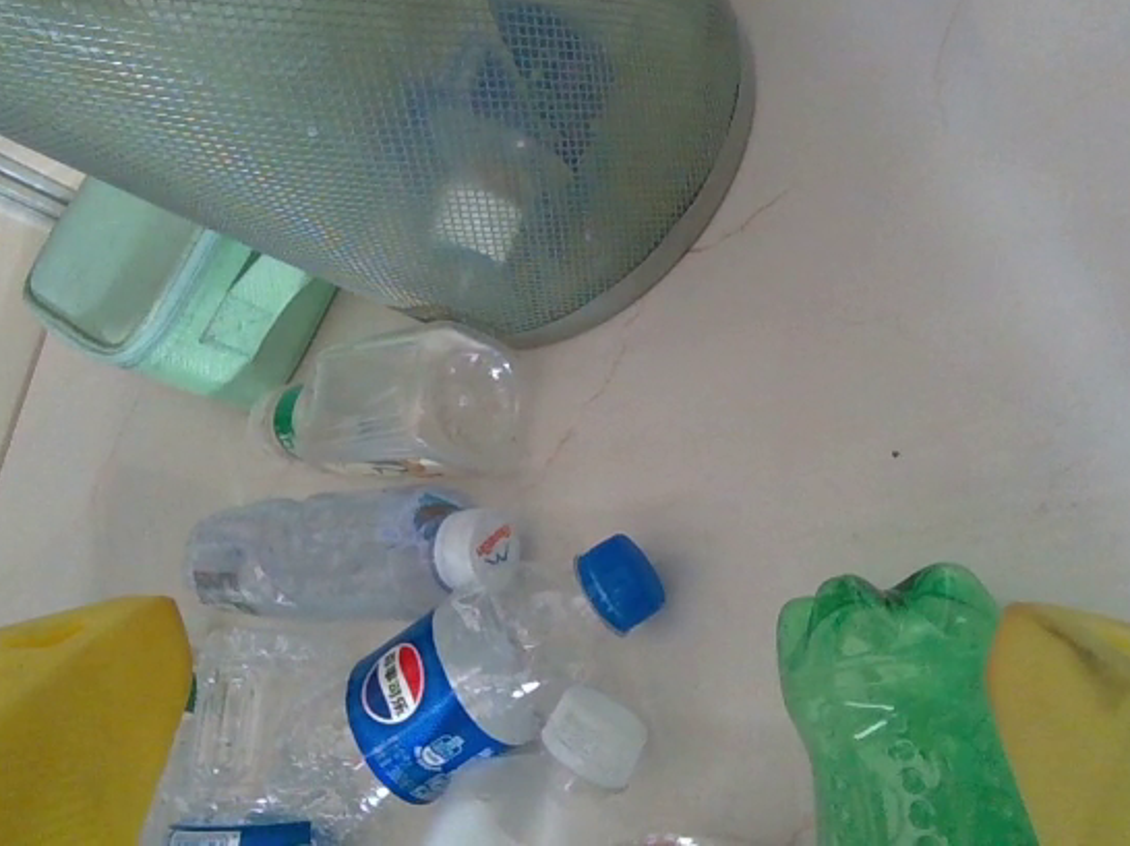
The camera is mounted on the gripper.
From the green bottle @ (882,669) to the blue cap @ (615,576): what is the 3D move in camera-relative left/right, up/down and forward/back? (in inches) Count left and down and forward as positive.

+2.4, -0.1, +3.0

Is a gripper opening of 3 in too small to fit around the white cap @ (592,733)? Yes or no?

No.

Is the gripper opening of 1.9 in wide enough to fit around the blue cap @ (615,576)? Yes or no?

Yes.

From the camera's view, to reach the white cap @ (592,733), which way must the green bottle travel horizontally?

left

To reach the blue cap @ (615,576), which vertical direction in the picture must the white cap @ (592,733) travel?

up

